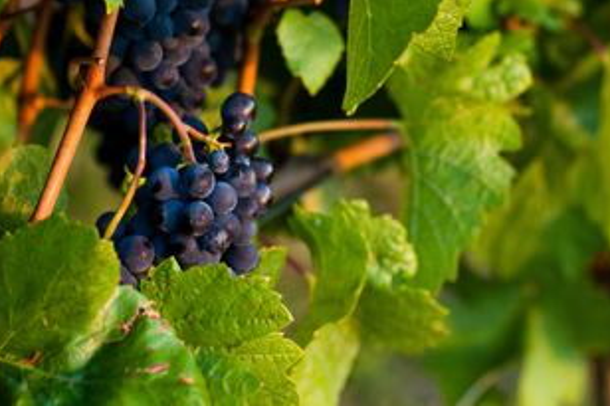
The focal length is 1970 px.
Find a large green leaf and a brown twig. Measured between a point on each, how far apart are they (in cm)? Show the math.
Large green leaf: pixel (456, 147), depth ≈ 94.0 cm
Brown twig: pixel (82, 107), depth ≈ 75.7 cm
Gap in the image plane ≈ 15.0 cm
Depth gap = 94.0 - 75.7 = 18.3 cm
Total distance = sqrt(gap in the image plane^2 + depth gap^2) = sqrt(15.0^2 + 18.3^2) = 23.7 cm
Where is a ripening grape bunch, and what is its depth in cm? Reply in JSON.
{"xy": [199, 201], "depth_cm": 74.7}
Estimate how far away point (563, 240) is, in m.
1.25
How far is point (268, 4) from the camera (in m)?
0.88
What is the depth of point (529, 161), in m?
1.16
